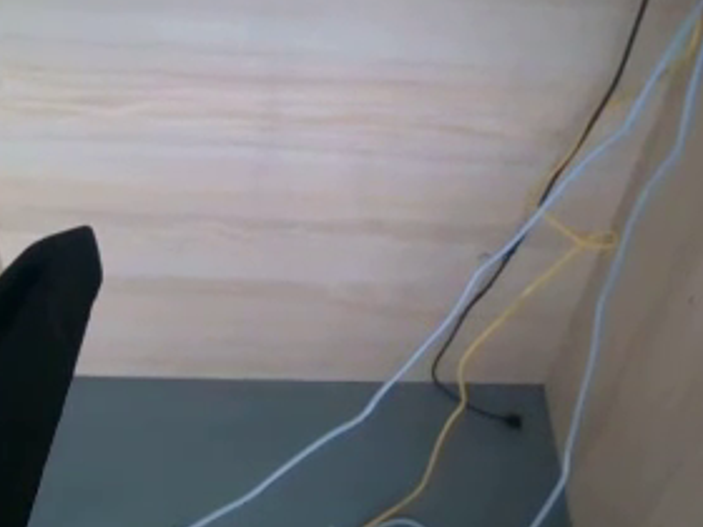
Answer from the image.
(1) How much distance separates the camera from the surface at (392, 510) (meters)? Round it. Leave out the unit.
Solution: 1.04
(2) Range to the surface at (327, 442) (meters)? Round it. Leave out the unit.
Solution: 1.09
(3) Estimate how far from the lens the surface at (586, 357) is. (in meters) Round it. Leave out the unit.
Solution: 1.04
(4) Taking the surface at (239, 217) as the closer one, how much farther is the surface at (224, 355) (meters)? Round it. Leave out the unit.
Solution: 0.17
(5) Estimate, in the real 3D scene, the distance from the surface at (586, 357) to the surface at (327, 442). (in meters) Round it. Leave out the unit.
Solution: 0.34
